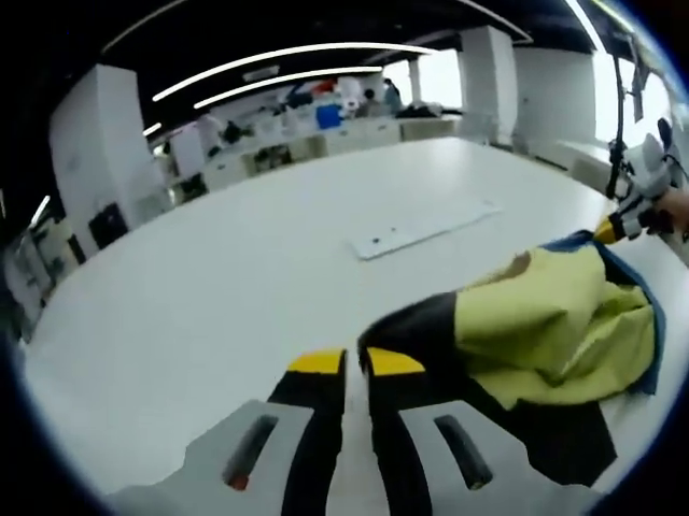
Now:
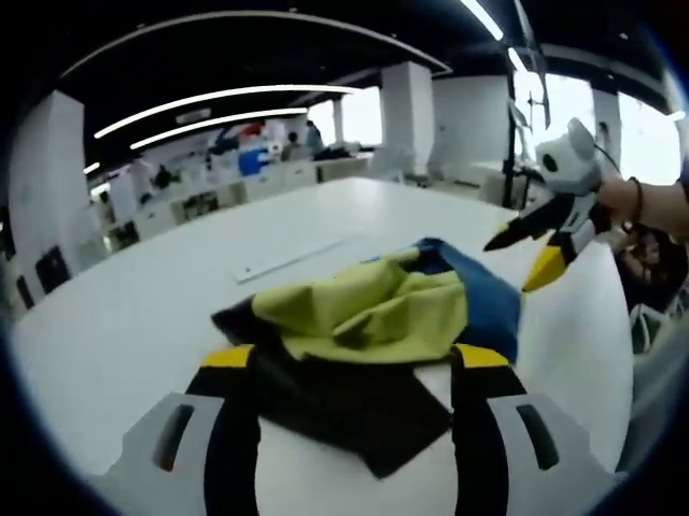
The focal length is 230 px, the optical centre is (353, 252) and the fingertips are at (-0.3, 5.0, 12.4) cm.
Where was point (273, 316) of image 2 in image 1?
[482, 346]
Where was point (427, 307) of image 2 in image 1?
[630, 332]
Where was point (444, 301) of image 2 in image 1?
[641, 325]
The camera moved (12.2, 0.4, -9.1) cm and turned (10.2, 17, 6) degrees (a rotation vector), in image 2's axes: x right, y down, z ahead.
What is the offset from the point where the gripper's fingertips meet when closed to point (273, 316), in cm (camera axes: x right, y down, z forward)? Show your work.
Match in image 1: (482, 346)
Lens distortion: too large to triangulate
Estimated depth ≈ 21.1 cm
Right of the camera ≈ -7.8 cm
Down from the camera ≈ 6.4 cm
From the fingertips = (right, down, depth) - fingertips = (-7.8, 6.4, 21.1) - (-0.3, 5.0, 12.4) = (-7.5, 1.4, 8.7) cm
Would the fingertips close on that exact spot? no
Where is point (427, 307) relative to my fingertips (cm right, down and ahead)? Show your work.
Match in image 1: (630, 332)
Lens distortion: too large to triangulate
Estimated depth ≈ 19.9 cm
Right of the camera ≈ 6.9 cm
Down from the camera ≈ 5.2 cm
From the fingertips = (right, down, depth) - fingertips = (6.9, 5.2, 19.9) - (-0.3, 5.0, 12.4) = (7.2, 0.2, 7.5) cm
Would the fingertips close on that exact spot? no
